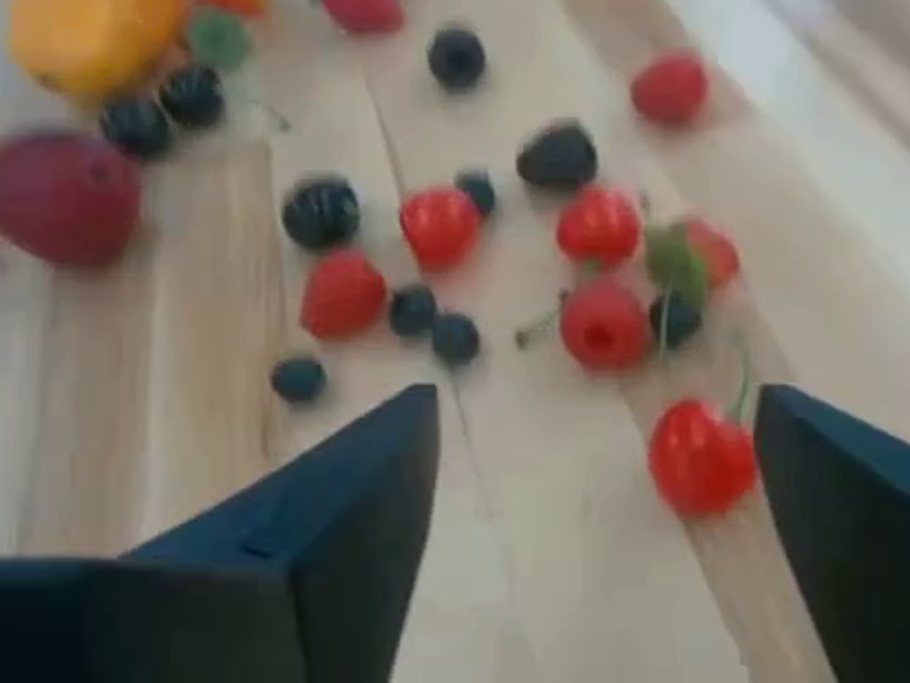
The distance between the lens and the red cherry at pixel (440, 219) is 22cm.
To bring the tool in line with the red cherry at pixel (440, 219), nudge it left.
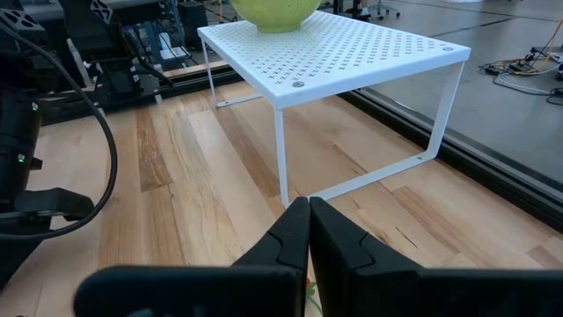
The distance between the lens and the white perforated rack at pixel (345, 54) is 30cm.
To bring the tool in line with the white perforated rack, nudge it right.
